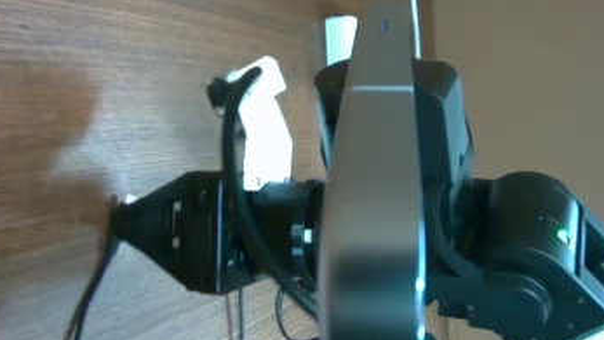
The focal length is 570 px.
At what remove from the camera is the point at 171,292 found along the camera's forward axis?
432 millimetres

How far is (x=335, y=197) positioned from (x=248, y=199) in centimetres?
26.0

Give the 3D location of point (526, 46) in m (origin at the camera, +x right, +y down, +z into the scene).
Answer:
(0.379, -0.209, 0.908)

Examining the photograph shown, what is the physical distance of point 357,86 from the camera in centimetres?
8.5

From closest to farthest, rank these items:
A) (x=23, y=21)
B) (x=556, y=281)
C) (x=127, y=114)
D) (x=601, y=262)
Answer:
(x=556, y=281)
(x=601, y=262)
(x=23, y=21)
(x=127, y=114)

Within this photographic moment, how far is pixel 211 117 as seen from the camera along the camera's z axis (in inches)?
18.62

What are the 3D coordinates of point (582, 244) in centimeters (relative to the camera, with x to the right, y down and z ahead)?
(14.0, 3.8, 26.6)

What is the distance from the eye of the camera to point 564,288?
249 mm

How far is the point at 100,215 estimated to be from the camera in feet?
1.25

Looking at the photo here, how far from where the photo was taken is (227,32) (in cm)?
48.9

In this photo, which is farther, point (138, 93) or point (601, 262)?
point (138, 93)

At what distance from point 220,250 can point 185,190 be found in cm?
4.4

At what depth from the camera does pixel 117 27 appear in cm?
39.2

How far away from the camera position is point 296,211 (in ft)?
1.02

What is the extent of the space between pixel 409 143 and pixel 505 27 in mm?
945

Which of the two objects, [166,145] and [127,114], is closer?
[127,114]

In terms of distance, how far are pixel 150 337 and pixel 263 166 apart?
16.1 centimetres

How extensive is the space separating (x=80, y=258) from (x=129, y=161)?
7.1 centimetres

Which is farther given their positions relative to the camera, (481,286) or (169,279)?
(169,279)

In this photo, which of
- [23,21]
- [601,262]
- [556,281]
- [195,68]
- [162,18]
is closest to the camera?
[556,281]

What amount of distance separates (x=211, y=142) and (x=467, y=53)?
0.63 metres

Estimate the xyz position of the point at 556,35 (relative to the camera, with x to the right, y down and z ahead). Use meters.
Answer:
(0.421, -0.223, 0.883)

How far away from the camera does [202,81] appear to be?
46.3 cm
